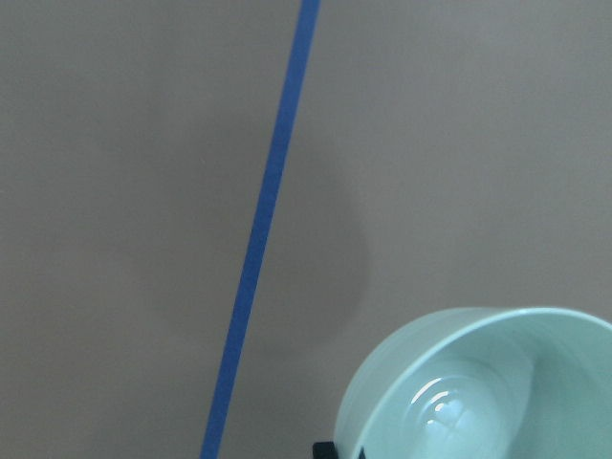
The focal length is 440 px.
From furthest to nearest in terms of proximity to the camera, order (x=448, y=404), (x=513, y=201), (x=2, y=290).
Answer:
(x=513, y=201)
(x=2, y=290)
(x=448, y=404)

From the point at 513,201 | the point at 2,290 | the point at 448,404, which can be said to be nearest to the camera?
the point at 448,404

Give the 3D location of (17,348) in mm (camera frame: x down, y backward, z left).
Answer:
(65, -249, 162)

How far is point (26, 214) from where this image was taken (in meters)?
0.24

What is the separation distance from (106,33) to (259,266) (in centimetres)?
15.4

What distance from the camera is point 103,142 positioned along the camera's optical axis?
0.25m

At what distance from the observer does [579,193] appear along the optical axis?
0.31 meters

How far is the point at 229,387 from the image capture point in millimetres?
274

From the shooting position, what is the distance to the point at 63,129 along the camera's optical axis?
0.24m

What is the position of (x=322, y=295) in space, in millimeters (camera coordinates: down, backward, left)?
(40, -279, -10)

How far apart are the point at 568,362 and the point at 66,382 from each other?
260mm

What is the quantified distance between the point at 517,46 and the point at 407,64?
0.08 metres

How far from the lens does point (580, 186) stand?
1.024ft

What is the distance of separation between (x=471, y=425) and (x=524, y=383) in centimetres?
2.9

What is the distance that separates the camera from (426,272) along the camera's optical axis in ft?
0.95

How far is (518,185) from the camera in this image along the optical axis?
0.30 meters

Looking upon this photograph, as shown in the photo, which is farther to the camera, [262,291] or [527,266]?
[527,266]

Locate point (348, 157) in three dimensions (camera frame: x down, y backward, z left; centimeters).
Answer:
(-4.6, -27.6, -2.6)

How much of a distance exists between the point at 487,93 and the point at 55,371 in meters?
0.31

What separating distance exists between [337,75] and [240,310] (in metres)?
0.15

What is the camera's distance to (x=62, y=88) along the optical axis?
0.24 m

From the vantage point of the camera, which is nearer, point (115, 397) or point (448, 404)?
point (448, 404)

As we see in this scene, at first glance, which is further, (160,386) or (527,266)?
(527,266)
